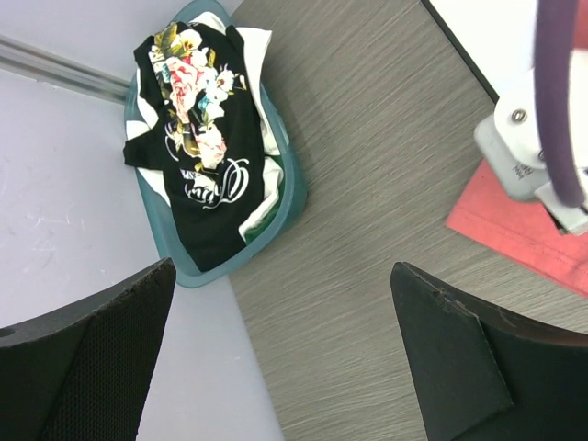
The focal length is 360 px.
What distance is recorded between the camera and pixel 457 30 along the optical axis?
1.139 feet

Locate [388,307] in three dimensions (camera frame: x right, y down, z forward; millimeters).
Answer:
(99, 90, 382)

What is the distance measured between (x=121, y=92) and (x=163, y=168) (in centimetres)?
18.7

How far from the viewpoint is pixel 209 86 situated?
0.404 meters

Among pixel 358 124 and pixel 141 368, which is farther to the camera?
pixel 358 124

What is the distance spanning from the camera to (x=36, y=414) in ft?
0.219

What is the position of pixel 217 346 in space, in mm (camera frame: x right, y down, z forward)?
(-102, 164, 475)

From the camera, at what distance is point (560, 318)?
11.53 inches

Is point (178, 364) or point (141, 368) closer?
point (141, 368)

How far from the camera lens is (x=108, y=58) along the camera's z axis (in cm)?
53.2

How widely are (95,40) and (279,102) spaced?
276 mm

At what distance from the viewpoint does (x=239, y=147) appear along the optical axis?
1.329ft

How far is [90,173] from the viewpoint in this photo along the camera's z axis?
484mm

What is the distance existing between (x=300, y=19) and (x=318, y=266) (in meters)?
0.321

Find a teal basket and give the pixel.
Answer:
[296,188]

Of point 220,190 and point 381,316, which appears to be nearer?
point 381,316

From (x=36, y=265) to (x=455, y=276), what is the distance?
42.7cm

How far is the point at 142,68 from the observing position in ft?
1.508
